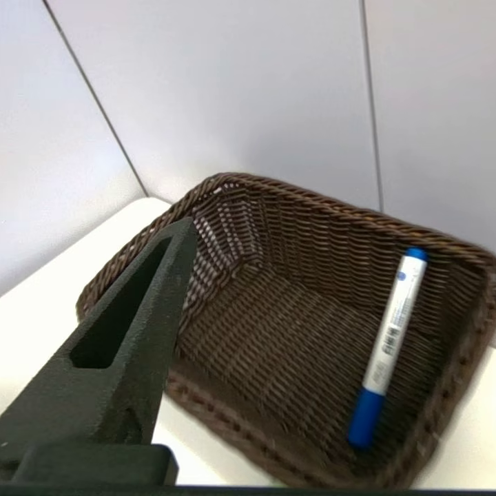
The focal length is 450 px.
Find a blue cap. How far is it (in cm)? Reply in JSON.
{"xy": [370, 401], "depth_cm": 31.4}
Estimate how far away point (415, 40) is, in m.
0.243
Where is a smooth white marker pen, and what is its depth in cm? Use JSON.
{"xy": [412, 264], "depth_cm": 32.3}
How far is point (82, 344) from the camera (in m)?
0.082
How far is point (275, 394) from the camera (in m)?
0.366
